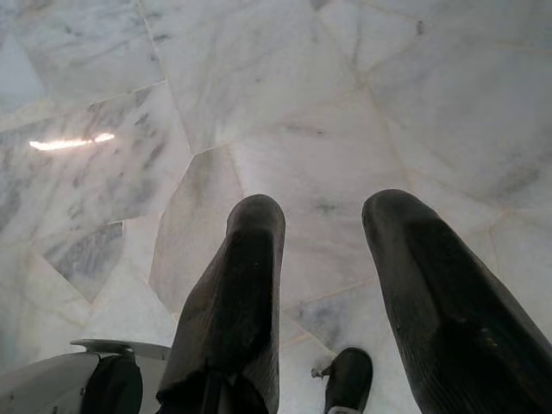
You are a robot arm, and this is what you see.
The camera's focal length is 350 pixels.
The spot at [323, 263] lies at roughly 26.5 inches from the camera.
Going straight from the spot at [377, 141] to the spot at [323, 263] covers 10.5 inches.
The spot at [241, 165] is at a depth of 29.7 inches.
The actual distance between the spot at [156, 89] and the spot at [241, 165] is close to 12.0 inches.
